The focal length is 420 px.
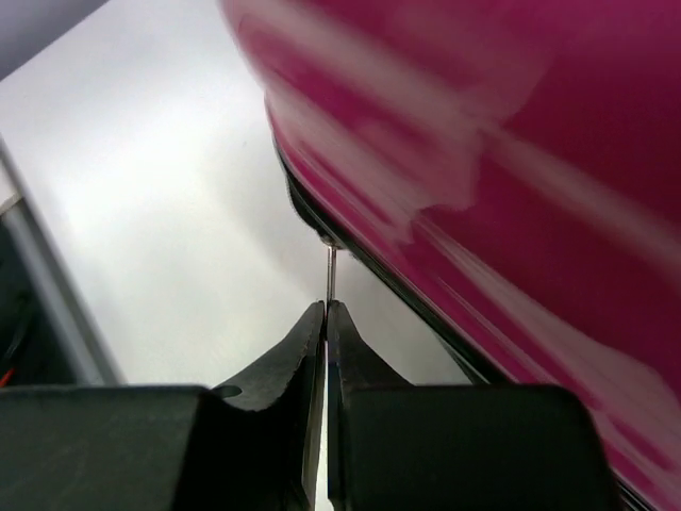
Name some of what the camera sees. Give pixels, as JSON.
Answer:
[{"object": "luggage", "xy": [479, 160]}]

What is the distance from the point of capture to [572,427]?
0.033 metres

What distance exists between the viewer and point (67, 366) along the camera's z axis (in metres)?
0.266

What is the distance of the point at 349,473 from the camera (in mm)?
31

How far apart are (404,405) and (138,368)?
0.264 metres

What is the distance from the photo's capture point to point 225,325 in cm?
25.6

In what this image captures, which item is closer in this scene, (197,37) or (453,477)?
(453,477)

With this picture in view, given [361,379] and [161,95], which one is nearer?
[361,379]

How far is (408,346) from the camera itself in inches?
9.00

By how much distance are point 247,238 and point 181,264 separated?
0.157ft

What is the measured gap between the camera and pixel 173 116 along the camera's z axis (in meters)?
0.328

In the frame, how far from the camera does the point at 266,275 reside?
0.856 ft

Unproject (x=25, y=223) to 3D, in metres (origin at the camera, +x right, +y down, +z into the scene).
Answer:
(-0.240, -0.025, 0.322)

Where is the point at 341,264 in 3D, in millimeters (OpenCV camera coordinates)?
(1, 5, 255)

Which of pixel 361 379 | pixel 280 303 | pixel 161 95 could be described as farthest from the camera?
pixel 161 95

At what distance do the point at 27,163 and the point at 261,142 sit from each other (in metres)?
0.209

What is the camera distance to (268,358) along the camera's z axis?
9.6 centimetres

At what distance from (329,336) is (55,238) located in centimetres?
28.8
